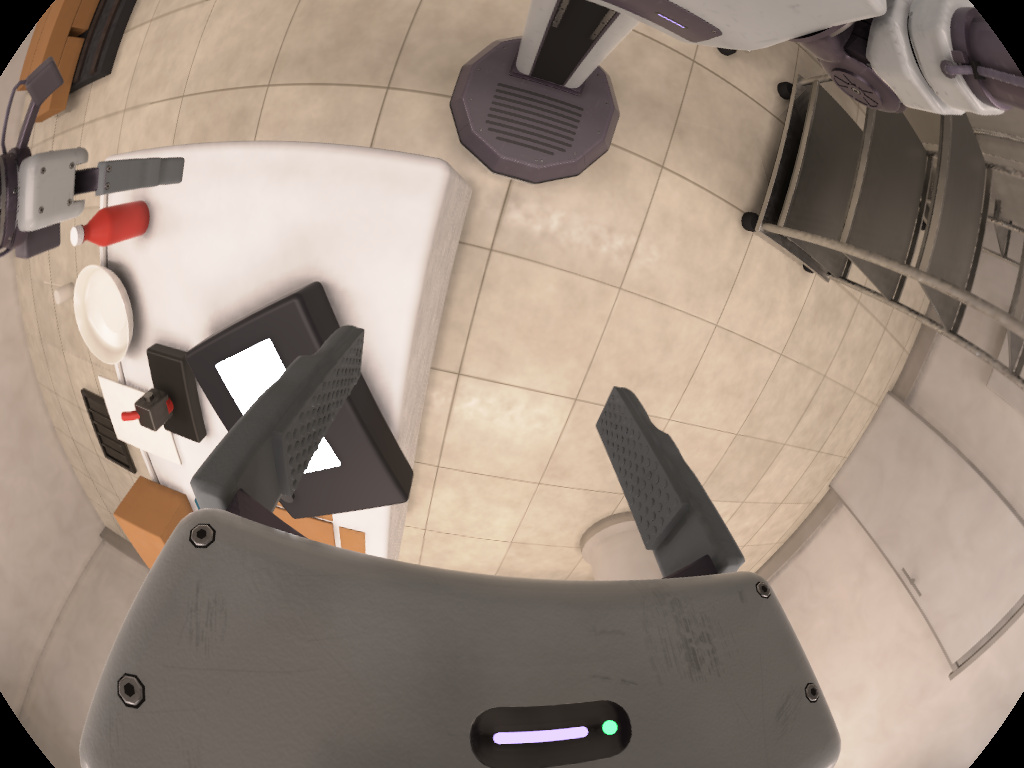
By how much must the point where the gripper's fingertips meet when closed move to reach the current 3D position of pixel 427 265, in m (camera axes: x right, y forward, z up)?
(-0.122, 0.385, 0.184)

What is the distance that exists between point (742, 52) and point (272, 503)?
6.596 feet

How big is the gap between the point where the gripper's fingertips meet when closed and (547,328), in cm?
136.1

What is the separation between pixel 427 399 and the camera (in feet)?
5.259

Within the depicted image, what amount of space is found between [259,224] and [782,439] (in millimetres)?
2767

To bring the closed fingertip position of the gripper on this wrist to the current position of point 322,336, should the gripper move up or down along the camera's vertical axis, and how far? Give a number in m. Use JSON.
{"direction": "up", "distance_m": 0.069}

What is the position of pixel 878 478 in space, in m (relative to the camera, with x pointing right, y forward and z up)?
(3.055, 1.804, -0.788)

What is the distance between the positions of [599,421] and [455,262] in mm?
1287

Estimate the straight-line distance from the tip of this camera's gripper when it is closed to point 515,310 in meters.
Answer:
1.319

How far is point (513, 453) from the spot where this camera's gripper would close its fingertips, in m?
1.677

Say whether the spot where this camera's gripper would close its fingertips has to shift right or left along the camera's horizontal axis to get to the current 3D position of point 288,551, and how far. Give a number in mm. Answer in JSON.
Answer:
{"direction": "left", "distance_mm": 20}

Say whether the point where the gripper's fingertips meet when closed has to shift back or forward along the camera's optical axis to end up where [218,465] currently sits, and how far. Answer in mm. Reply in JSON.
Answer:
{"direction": "back", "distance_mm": 91}

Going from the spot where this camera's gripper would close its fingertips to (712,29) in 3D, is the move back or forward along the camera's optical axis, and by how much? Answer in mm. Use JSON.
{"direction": "forward", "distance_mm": 26}

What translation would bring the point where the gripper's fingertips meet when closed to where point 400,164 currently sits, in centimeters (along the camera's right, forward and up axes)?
(-15.1, 28.9, 31.5)

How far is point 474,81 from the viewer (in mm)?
803

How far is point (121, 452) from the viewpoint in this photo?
5.391 ft

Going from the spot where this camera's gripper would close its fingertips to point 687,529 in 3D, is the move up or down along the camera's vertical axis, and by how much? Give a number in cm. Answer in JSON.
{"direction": "down", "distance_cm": 4.3}

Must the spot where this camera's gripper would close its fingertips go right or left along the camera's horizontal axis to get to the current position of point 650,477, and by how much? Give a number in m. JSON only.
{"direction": "right", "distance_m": 0.055}

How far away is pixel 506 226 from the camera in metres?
1.266

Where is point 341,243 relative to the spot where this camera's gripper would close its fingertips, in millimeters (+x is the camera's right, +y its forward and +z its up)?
(-253, 337, 215)
